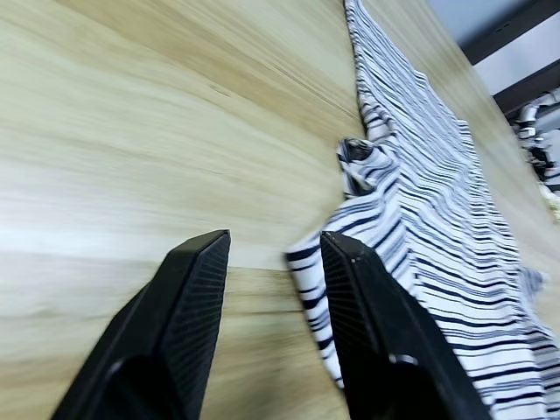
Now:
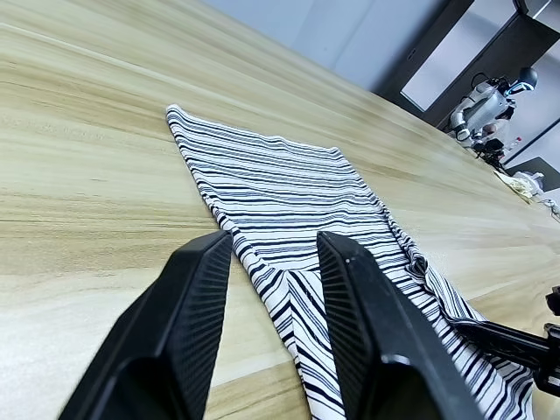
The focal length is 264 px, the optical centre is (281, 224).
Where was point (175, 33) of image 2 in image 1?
out of view
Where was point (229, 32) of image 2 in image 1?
out of view
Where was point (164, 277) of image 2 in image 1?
on the gripper
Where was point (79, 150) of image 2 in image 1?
out of view
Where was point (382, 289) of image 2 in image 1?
on the gripper
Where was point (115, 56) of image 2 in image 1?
out of view
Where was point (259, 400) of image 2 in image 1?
hidden
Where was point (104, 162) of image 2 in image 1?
out of view
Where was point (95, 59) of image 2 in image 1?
out of view
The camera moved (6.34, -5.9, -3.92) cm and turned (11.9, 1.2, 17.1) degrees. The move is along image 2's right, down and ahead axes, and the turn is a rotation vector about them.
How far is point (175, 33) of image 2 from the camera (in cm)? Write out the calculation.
Same point in image 1: out of view, so can't triangulate
Depth by eye ≈ 44.1 cm
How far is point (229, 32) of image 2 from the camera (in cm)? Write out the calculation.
Same point in image 1: out of view, so can't triangulate
Depth by eye ≈ 59.3 cm
